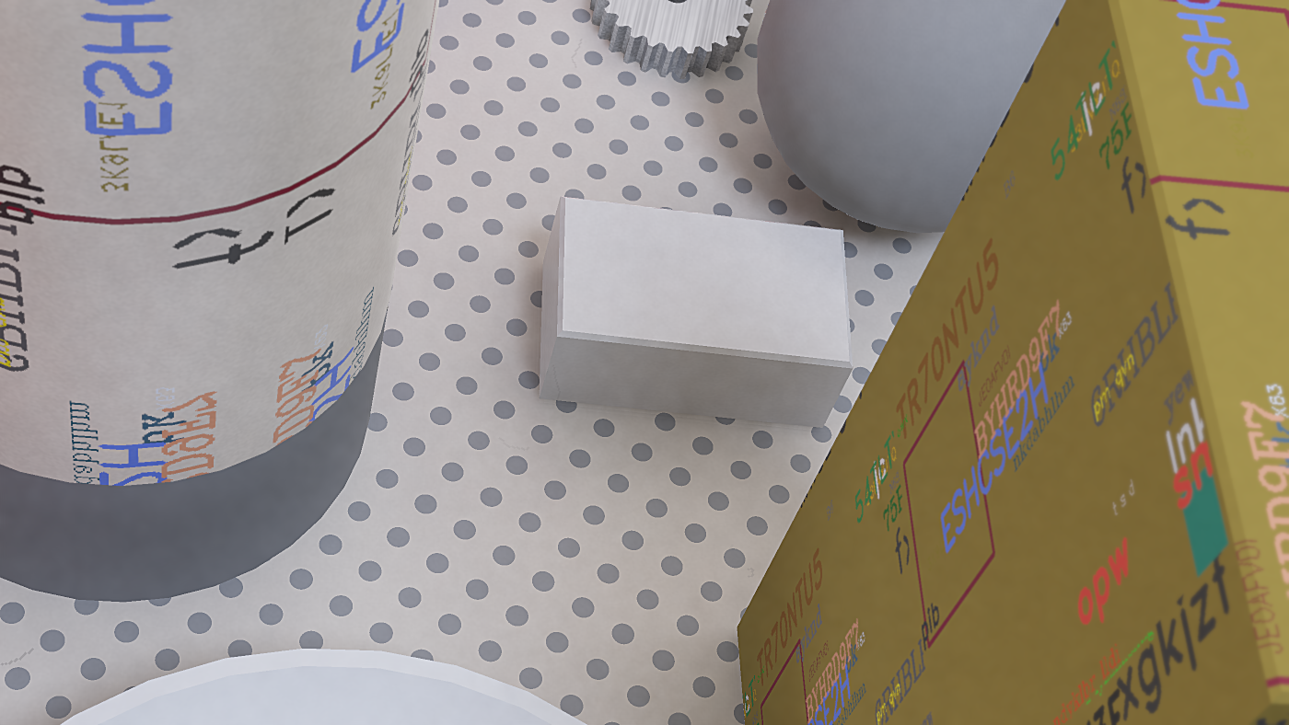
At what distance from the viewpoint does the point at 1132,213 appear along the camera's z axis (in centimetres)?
21.6

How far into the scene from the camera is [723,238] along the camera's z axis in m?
0.391

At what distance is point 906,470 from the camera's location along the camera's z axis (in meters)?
0.283

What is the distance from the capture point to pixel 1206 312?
0.665 ft

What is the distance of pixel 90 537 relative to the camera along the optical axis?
0.332 meters

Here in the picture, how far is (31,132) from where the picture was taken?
0.816 feet

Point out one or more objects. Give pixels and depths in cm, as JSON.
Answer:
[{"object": "block", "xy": [693, 314], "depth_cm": 38.0}]

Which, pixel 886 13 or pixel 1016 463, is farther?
pixel 886 13

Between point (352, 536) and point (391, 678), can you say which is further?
point (352, 536)

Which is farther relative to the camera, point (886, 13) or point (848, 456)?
point (886, 13)

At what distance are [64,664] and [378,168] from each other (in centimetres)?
11.1

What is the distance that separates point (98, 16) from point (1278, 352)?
0.434 ft

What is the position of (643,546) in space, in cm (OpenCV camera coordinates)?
(0.0, 3.4, 37.7)

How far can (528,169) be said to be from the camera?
42.0 centimetres

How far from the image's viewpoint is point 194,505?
33.0 cm

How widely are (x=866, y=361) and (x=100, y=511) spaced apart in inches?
6.18

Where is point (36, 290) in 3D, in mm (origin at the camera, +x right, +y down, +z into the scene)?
(-81, -10, 276)

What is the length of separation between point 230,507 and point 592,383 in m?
0.078
